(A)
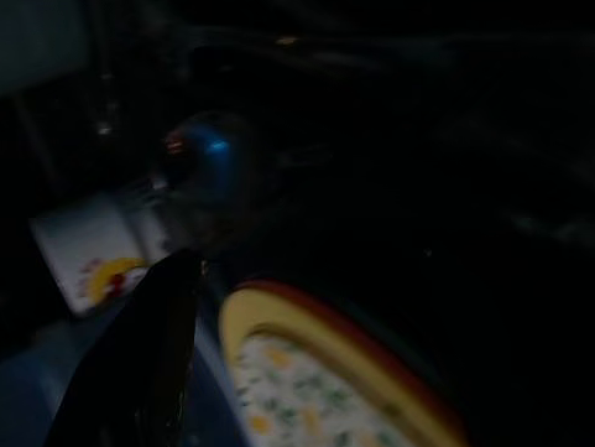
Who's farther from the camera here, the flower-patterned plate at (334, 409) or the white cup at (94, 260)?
white cup
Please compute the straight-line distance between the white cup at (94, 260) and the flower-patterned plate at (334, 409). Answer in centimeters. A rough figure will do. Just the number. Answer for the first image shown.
25
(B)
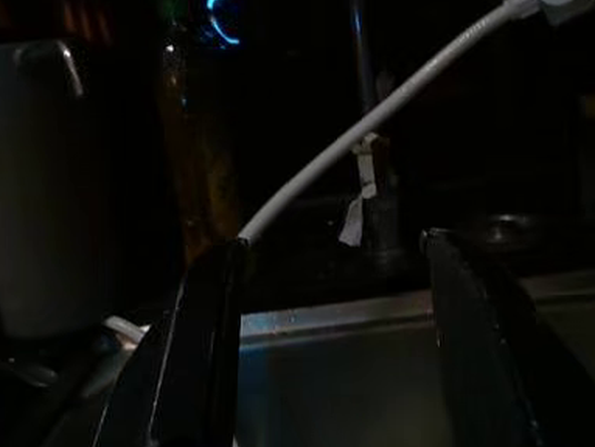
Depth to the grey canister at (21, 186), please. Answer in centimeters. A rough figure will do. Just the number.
50
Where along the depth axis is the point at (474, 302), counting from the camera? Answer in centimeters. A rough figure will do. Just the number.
9
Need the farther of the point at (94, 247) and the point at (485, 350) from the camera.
point at (94, 247)
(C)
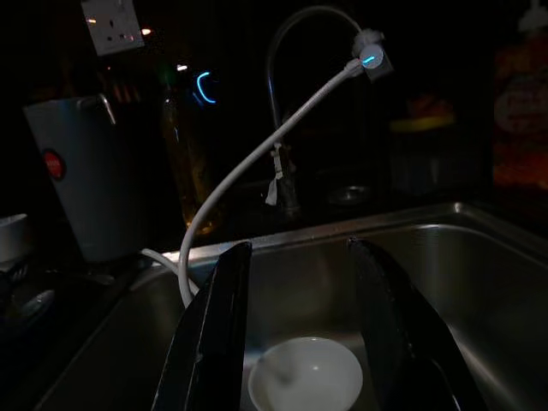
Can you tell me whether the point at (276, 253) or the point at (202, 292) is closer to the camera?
point at (202, 292)
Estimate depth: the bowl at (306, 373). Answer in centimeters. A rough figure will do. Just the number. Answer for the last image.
51
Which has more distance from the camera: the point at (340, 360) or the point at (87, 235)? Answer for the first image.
point at (87, 235)
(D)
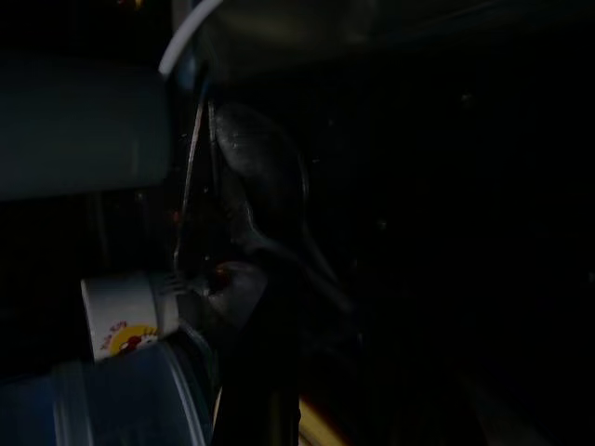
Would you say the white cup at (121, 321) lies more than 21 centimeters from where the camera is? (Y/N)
Y
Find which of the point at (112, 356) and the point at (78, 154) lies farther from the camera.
point at (112, 356)
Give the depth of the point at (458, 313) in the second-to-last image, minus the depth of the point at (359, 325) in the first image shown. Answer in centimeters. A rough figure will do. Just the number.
35
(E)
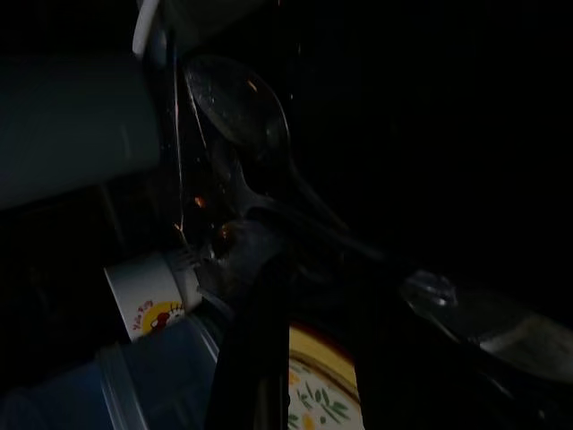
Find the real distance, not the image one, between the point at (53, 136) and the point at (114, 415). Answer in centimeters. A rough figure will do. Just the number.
24
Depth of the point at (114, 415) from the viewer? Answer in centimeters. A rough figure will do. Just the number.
31
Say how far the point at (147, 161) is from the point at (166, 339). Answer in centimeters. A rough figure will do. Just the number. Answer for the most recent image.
19
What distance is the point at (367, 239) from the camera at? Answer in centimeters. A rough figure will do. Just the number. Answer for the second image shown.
56
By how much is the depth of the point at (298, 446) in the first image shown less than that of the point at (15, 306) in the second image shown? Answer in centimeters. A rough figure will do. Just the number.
32
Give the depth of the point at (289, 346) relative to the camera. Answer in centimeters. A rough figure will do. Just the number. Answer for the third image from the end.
54
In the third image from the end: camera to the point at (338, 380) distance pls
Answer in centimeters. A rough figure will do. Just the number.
48
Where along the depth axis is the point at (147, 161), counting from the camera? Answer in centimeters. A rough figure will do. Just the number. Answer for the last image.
34
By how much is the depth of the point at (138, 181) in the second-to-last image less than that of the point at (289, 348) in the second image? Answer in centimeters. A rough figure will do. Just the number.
17
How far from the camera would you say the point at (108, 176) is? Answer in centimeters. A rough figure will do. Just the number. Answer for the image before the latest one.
32
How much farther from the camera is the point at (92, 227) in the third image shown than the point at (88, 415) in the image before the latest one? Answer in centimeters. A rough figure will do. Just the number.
19
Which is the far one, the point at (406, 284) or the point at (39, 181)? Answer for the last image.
point at (39, 181)
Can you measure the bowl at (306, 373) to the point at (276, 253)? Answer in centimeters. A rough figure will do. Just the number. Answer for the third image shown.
18
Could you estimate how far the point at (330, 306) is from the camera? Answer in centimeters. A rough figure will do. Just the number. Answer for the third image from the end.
55
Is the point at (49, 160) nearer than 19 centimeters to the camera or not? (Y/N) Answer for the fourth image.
N
